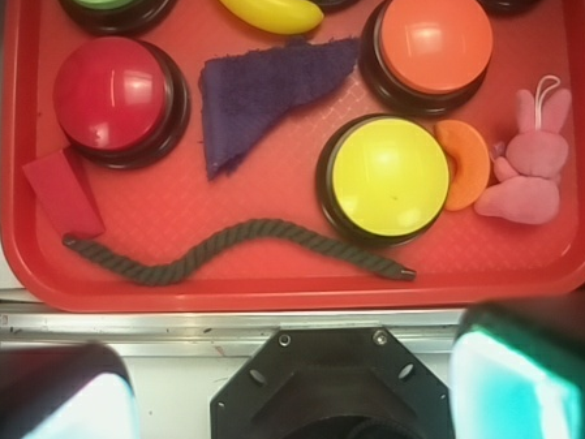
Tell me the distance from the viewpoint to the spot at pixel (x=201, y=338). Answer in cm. 28.2 cm
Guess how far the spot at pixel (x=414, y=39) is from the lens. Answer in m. 0.258 m
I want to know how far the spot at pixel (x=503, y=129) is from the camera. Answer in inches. 11.4 in
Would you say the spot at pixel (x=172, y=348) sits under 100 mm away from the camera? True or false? False
